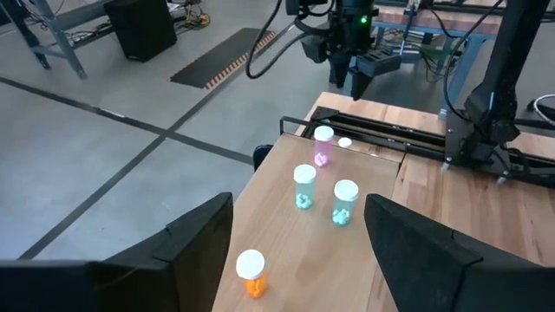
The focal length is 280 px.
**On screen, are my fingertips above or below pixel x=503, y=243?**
above

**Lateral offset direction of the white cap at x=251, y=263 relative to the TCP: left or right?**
left

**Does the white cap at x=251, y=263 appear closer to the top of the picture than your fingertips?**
no

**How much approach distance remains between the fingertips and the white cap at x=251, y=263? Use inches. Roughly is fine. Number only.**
5

